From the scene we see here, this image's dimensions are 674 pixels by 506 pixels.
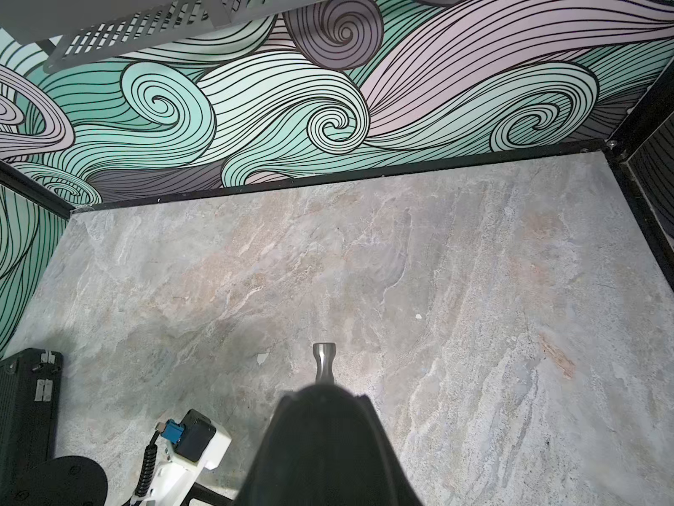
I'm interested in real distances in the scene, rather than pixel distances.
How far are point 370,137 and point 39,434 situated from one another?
0.71 meters

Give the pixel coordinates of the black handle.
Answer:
(328,442)

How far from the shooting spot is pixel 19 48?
0.39 meters

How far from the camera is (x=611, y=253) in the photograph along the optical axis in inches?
16.85

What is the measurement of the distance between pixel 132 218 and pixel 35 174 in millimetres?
239

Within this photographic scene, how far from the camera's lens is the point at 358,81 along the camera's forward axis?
443mm

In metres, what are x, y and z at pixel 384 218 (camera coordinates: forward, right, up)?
(0.511, 0.084, 0.058)

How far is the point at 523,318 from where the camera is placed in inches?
16.12

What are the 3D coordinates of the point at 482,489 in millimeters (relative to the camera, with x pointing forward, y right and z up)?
(340, 167, -254)

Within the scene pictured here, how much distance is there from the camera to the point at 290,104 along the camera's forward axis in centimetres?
47.4

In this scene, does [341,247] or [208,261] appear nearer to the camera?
[341,247]

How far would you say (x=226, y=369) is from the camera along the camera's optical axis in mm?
441

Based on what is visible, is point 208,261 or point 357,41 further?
point 208,261

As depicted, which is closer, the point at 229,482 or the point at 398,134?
the point at 229,482

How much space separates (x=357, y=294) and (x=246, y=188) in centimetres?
34.8

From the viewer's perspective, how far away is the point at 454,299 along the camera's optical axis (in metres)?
0.43

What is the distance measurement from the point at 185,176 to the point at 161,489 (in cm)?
53.6

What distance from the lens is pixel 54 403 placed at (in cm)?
45.4
